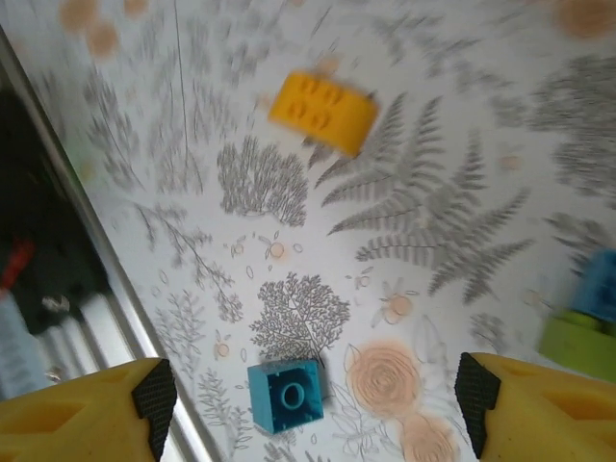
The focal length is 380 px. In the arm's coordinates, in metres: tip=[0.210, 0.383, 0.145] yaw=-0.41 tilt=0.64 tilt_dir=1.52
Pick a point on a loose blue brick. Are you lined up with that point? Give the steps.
Loose blue brick: at (286, 395)
Spot straight below the gripper: (369, 326)
Gap right in the picture ≈ -0.045 m
Gap up in the picture ≈ -0.036 m
Picture right, in the arm's axes = (cos(yaw), sin(yaw)) = (cos(-0.41), sin(-0.41)) = (0.917, -0.399)
Picture up, in the arm's axes = (-sin(yaw), cos(yaw)) = (0.399, 0.917)
Move = gap right * picture right + gap up * picture up = -0.045 * (0.917, -0.399) + (-0.036) * (0.399, 0.917) = (-0.056, -0.015) m
Target = tip + move = (0.210, 0.383) + (-0.056, -0.015) = (0.154, 0.368) m
Length of the move = sqrt((-0.056)^2 + (-0.015)^2) = 0.058 m
Lined up (within 0.02 m)? 0.058 >= 0.02, so no
